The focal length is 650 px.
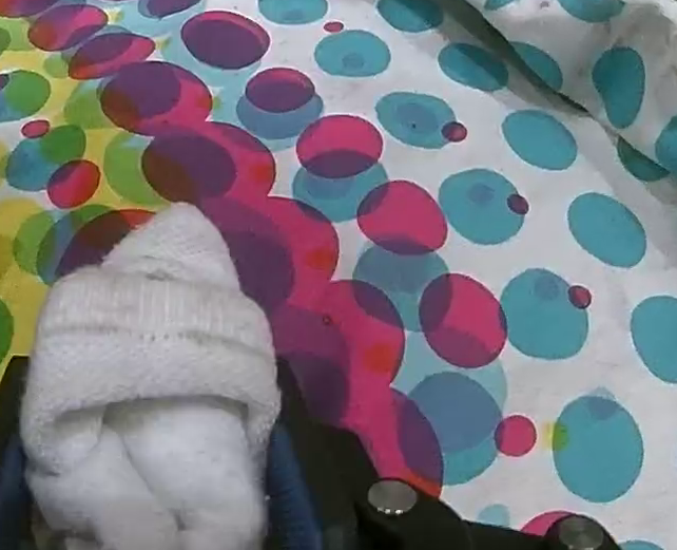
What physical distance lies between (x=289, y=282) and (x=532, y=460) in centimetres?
6.7

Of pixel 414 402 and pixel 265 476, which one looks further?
pixel 414 402

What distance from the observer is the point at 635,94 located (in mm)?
169

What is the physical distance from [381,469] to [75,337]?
0.211ft

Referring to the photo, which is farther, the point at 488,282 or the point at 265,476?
the point at 488,282

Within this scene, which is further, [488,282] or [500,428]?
[488,282]

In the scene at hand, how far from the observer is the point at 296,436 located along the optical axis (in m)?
0.097

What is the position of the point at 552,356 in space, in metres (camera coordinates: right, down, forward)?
(0.049, 0.019, 0.142)

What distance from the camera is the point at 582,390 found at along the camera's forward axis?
0.138 m

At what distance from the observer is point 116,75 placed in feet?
0.594

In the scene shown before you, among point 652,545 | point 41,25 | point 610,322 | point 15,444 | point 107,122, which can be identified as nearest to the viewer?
point 15,444

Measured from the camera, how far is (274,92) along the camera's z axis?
0.597ft

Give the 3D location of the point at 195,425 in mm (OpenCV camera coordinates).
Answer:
(-20, 22, 92)

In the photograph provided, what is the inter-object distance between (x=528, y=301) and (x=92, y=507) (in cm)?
10.6

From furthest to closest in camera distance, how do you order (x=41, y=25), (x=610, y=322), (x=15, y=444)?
(x=41, y=25) > (x=610, y=322) > (x=15, y=444)

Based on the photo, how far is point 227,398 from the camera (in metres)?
0.097

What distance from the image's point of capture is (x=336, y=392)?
133 mm

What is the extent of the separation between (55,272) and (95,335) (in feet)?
0.183

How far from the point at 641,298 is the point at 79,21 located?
0.637ft

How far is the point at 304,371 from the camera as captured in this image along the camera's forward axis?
0.134 m

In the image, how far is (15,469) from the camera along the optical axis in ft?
0.272

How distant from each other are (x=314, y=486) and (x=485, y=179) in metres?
0.107

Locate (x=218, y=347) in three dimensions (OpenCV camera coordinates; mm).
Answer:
(-18, 11, 97)
